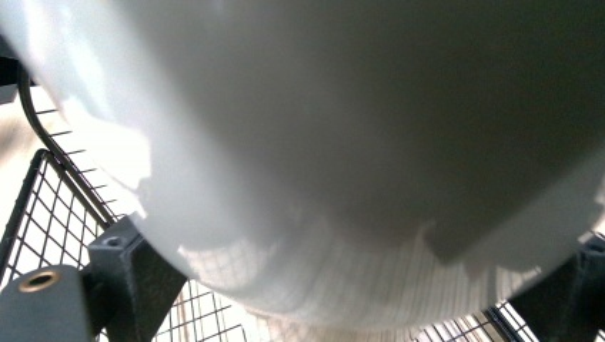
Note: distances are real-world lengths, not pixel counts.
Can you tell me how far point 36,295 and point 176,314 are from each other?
15.1cm

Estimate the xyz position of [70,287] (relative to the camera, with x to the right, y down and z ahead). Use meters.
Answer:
(-0.043, 0.022, 0.057)

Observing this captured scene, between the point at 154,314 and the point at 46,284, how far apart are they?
0.023 meters

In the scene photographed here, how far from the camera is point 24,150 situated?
0.303 m

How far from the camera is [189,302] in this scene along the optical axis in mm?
193

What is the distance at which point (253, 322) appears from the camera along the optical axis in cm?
18.4

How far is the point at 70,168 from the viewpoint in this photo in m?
0.163

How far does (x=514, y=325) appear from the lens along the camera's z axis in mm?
175

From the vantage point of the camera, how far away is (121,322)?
0.067m

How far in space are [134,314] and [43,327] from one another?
1.8 centimetres

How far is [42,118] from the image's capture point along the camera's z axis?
0.343m

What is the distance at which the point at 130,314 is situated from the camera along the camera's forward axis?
0.216ft

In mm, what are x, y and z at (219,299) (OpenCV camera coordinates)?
(-52, 81, 194)

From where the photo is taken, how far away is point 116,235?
0.066 m

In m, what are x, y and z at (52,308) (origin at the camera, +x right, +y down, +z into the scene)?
(-0.043, 0.024, 0.053)

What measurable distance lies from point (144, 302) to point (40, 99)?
1.403 ft
